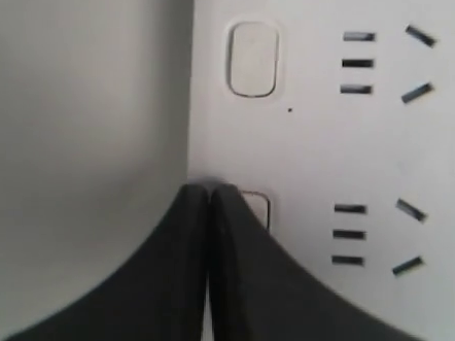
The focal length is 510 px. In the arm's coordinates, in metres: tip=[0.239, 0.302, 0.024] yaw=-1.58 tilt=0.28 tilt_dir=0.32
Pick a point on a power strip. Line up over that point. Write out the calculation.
Power strip: pixel (340, 5)
Going straight down, the gripper lands at: (215, 197)
Gap right in the picture ≈ 0.029 m
Gap up in the picture ≈ 0.055 m
Picture right, in the arm's axes = (cos(yaw), sin(yaw)) = (cos(-1.58), sin(-1.58)) = (-0.009, -1.000)
Picture up, in the arm's axes = (-sin(yaw), cos(yaw)) = (1.000, -0.009)
Move = gap right · picture right + gap up · picture up = 0.029 · (-0.009, -1.000) + 0.055 · (1.000, -0.009) = (0.055, -0.029) m
New position = tip + move = (0.239, 0.302) + (0.055, -0.029) = (0.294, 0.273) m
Distance to move = √(0.055² + (-0.029)²) = 0.062 m
Already lined up (within 0.02 m)? 0.062 ≥ 0.02, so no
